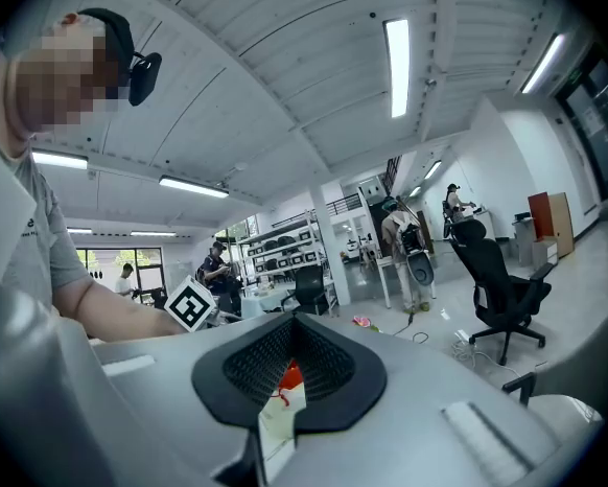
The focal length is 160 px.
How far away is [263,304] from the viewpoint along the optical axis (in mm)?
2387

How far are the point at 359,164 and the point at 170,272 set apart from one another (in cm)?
642.8

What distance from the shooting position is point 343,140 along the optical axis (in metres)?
2.464

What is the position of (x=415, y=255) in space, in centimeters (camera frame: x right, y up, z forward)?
(144.8, -16.7, 183.2)

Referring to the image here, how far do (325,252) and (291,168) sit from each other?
188.7 cm

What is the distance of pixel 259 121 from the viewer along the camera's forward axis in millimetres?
1679

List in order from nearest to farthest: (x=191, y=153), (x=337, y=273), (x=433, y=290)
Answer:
1. (x=191, y=153)
2. (x=433, y=290)
3. (x=337, y=273)

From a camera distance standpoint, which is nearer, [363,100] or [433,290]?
[363,100]

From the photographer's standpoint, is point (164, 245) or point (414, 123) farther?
point (164, 245)

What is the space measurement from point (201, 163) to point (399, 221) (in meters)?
3.086

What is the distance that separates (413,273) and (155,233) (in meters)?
5.692

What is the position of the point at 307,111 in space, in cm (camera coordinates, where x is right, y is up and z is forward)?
(6.7, 173.5, 169.2)

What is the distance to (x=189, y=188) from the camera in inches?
79.35

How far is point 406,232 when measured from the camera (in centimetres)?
182.6

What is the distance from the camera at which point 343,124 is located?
2.070 meters

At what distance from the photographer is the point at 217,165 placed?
2.267 m

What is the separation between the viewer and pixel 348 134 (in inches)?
90.95

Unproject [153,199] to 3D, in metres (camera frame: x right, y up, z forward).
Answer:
(-3.099, 0.886, 2.378)

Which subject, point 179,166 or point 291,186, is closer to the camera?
point 179,166

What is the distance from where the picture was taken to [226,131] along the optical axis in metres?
1.653

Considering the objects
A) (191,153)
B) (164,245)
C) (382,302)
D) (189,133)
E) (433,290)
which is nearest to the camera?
(189,133)

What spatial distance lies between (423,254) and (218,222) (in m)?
5.310

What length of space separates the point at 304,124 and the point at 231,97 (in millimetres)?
924
